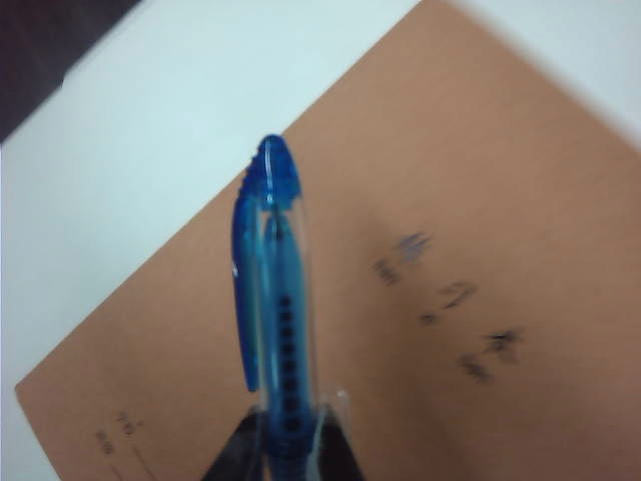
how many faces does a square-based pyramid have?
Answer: five faces
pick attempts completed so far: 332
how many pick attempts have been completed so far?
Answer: 332 pick attempts have been completed so far.
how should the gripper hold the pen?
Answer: gently, around the barrel
I need the actual distance from the pen @ column 272, row 302 to the brown cover @ column 481, row 200, not the on-screen one. I need it in mm.
Answer: 107
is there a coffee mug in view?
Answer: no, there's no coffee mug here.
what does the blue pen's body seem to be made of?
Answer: plastic, partly see-through
Need to know if the spot at column 194, row 229 is further from the camera than the pen @ column 272, row 302. Reply YES or NO.
Answer: YES.
